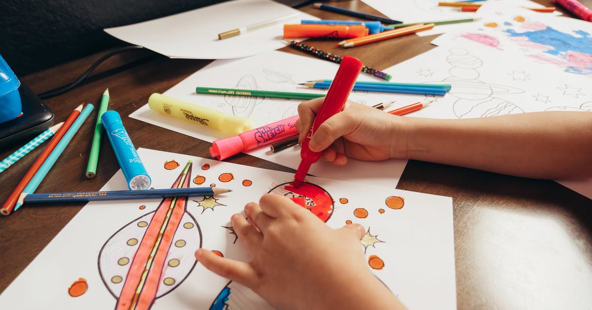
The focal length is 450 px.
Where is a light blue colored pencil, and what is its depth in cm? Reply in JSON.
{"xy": [384, 88], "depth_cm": 52.1}
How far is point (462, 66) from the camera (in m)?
0.57
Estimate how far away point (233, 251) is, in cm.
35.2
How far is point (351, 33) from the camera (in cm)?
64.2
